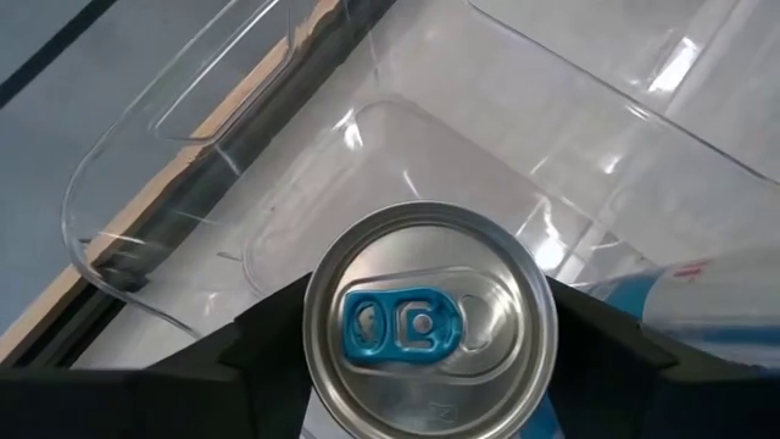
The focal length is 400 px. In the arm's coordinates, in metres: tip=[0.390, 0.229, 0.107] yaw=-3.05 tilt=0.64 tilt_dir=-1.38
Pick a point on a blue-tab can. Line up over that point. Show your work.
Blue-tab can: at (425, 323)
Going straight down, the gripper lands at: (429, 291)
Error right in the image ≈ -0.001 m
Error up in the image ≈ -0.010 m
Image right, in the arm's axes = (cos(yaw), sin(yaw)) = (cos(-3.05), sin(-3.05)) = (-0.996, -0.091)
Image up, in the arm's axes = (-sin(yaw), cos(yaw)) = (0.091, -0.996)
Move = error right * image right + error up * image up = -0.001 * (-0.996, -0.091) + (-0.010) * (0.091, -0.996) = (0.000, 0.010) m
Goal = tip + move = (0.390, 0.229) + (0.000, 0.010) = (0.390, 0.239) m
Distance to move = sqrt(0.000^2 + 0.010^2) = 0.010 m
Already lined up (within 0.02 m)? 0.010 < 0.02, so yes
